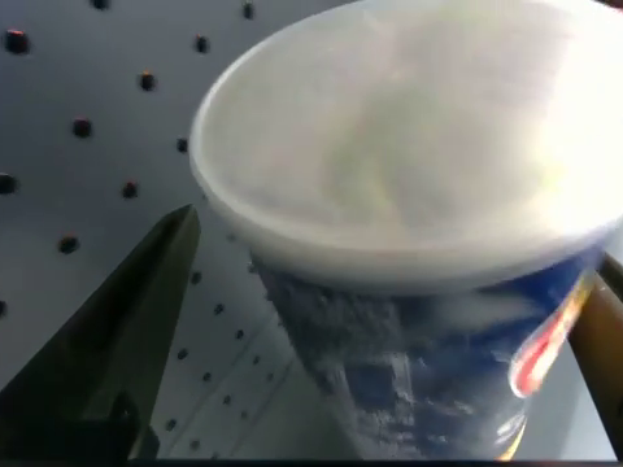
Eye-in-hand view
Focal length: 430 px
The photo places the spot at <40, 193> at a depth of 0.130 m.
The photo places the spot at <68, 299> at a depth of 0.143 m.
The photo places the spot at <186, 84> at a depth of 0.155 m.
The photo places the spot at <227, 335> at a depth of 0.210 m.
The photo places the spot at <44, 273> at a depth of 0.136 m.
The photo places the spot at <101, 244> at a depth of 0.148 m.
As far as I can tell, the spot at <597, 311> is 0.088 m from the camera.
In the real scene, the spot at <68, 299> and the spot at <101, 244> are separated by 0.020 m, point to point.
